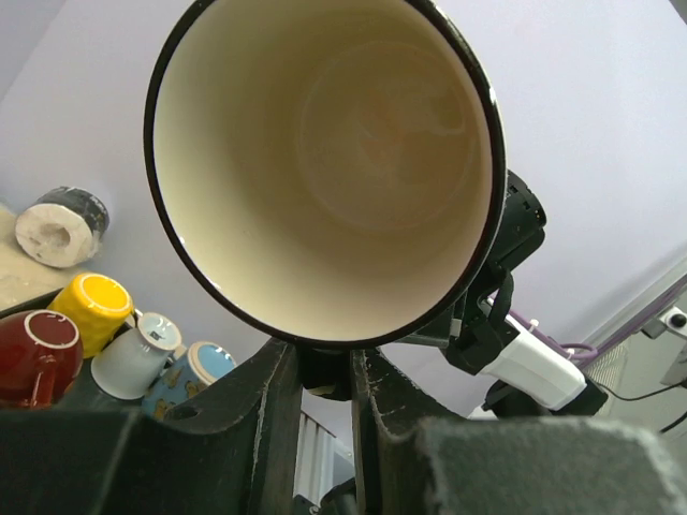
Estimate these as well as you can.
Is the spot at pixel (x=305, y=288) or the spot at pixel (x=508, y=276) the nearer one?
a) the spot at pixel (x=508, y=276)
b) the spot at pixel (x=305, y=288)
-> b) the spot at pixel (x=305, y=288)
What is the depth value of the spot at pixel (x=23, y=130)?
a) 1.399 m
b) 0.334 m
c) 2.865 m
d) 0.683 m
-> d) 0.683 m
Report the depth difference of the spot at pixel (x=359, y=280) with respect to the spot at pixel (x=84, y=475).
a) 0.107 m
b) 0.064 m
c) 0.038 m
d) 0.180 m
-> a) 0.107 m
